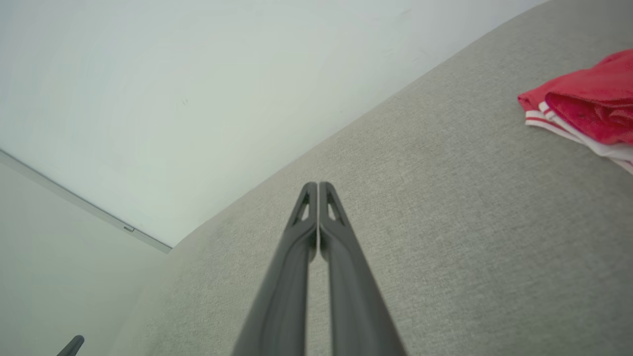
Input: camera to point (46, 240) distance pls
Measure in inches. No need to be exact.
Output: About 33 in
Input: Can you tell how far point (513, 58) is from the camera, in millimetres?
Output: About 284 mm
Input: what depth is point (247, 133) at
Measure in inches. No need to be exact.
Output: About 28 in
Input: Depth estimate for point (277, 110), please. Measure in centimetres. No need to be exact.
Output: About 65 cm
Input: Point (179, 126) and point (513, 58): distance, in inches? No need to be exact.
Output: About 30 in
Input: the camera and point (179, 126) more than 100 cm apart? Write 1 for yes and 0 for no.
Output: 0
